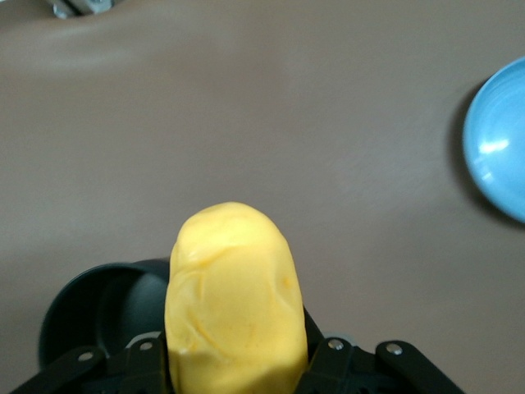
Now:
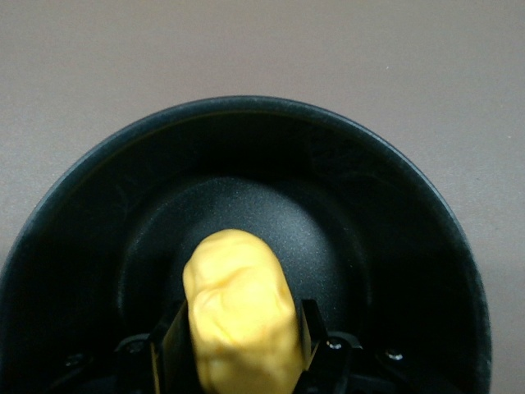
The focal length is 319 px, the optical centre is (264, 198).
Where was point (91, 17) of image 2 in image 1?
[48, 212]
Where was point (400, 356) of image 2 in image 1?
on the gripper
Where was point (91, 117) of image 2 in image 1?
[62, 261]
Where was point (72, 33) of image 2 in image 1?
[43, 223]
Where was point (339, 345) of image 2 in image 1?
on the gripper
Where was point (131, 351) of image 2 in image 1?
on the gripper
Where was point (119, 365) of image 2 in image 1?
on the gripper
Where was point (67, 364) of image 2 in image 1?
on the gripper
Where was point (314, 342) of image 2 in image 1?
on the gripper
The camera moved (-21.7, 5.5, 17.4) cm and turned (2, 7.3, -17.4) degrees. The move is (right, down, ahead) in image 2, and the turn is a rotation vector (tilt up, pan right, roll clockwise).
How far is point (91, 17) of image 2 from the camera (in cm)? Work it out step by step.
In image 1: (48, 212)
Lens distortion: small
Without the rotation = (48, 212) rotated by (-2, -7.3, 17.4) degrees = (-12, 147)
Disparity in y = 147 − 17 = 130 px
Pixels from centre = 147 − 198 = -51 px
Depth = (focal length × move down − pixels from centre × move ahead) ÷ disparity = (319 × 5.5 − (-51) × 17.4) ÷ 130 = (1754.5 − (-887.4)) ÷ 130 = 2641.9 ÷ 130 = 20.3 cm
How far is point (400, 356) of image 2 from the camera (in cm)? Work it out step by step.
In image 1: it moves with the camera, so can't triangulate
Depth by eye ≈ 10.2 cm
